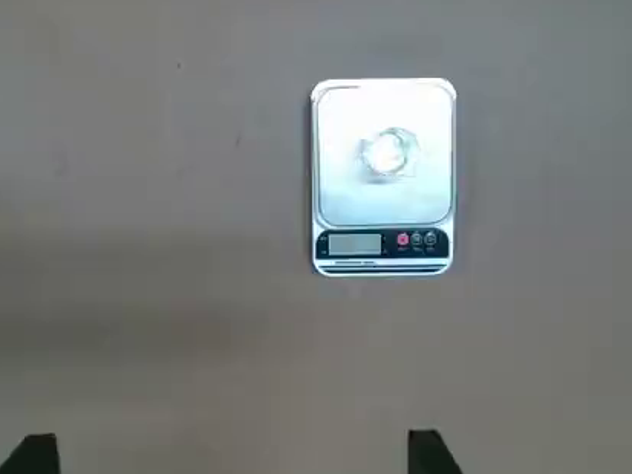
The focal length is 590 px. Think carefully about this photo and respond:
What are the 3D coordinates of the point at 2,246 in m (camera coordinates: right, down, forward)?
(-0.344, 0.011, 0.625)

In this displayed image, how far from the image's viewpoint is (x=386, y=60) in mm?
620

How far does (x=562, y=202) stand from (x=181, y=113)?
41.7 cm

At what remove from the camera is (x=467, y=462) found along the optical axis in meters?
0.690

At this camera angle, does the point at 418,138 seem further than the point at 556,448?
No

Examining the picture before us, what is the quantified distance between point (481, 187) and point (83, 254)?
1.431ft

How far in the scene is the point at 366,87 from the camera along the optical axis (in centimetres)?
59.3

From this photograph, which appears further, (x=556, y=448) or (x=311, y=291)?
(x=556, y=448)

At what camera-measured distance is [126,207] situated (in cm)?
62.7

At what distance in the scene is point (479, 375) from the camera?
677mm

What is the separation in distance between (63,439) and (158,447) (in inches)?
4.31

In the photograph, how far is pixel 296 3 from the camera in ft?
1.988

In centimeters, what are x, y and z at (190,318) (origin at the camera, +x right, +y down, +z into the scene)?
(-13.9, 9.1, 64.9)

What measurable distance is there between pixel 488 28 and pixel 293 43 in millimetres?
203

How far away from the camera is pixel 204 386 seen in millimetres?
660

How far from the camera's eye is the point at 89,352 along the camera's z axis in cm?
64.7

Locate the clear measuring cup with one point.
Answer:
(387, 156)
